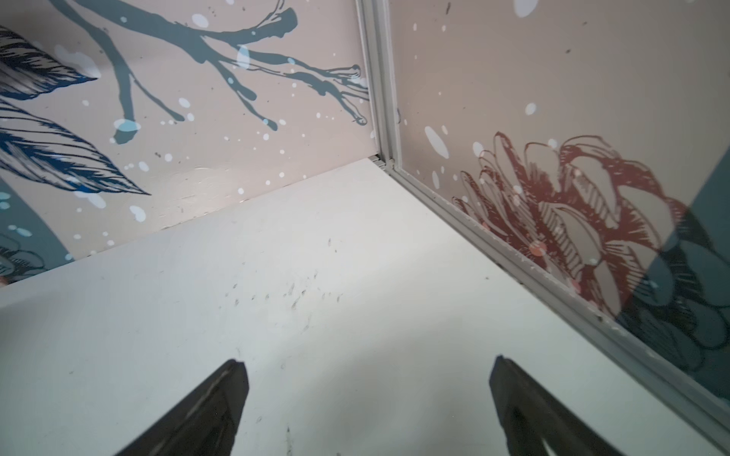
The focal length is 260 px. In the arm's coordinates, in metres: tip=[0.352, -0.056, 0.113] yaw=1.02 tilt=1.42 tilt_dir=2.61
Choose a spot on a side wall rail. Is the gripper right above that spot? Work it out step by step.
Side wall rail: at (513, 253)
Where the gripper would land: below the image
Error right in the image: about 0.167 m
Error up in the image: about 0.199 m
Image right, in the arm's axes = (cos(yaw), sin(yaw)) = (cos(1.02), sin(1.02)) = (0.523, 0.852)
Image up, in the arm's axes = (-sin(yaw), cos(yaw)) = (-0.852, 0.523)
Move = error right * image right + error up * image up = 0.167 * (0.523, 0.852) + 0.199 * (-0.852, 0.523) = (-0.082, 0.246) m
Target = tip + move = (0.352, -0.056) + (-0.082, 0.246) = (0.270, 0.190) m
Length of the move = sqrt((-0.082)^2 + 0.246^2) = 0.259 m
Lined up (within 0.02 m)? 0.259 >= 0.02, so no
